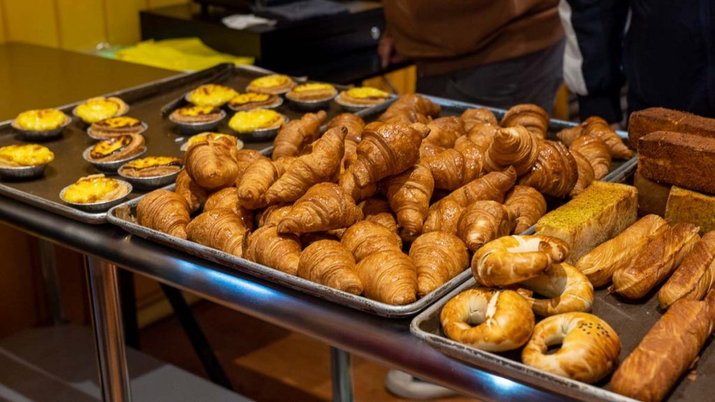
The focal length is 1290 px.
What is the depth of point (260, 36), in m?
3.258
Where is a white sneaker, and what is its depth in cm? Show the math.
Position in the image: (414, 386)
Opposite edges: (385, 380), (458, 394)
Size in pixels = √((458 − 385)² + (394 − 380)²) = 74 px
Real size ≈ 17.7 cm
Depth = focal length × real size / size in pixels = 1290 × 17.7 / 74 = 308.6 cm
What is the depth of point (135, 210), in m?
1.965
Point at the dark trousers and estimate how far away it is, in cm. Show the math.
Position in the image: (503, 81)
Opposite edges: (417, 91), (561, 74)
Size in pixels = √((561 − 417)² + (91 − 74)²) = 145 px
Real size ≈ 34.8 cm
Depth = focal length × real size / size in pixels = 1290 × 34.8 / 145 = 309.6 cm
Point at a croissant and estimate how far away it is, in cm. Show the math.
Position in the image: (321, 211)
Opposite edges: (278, 223), (354, 202)
Size in pixels = √((354 − 278)² + (223 − 202)²) = 79 px
Real size ≈ 10.9 cm
Depth = focal length × real size / size in pixels = 1290 × 10.9 / 79 = 178.0 cm
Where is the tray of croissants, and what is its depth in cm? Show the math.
Position in the image: (376, 198)
Opposite edges: (115, 223), (633, 166)
Size in pixels = √((633 − 115)² + (223 − 166)²) = 521 px
Real size ≈ 75.3 cm
Depth = focal length × real size / size in pixels = 1290 × 75.3 / 521 = 186.4 cm
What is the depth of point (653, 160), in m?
1.890
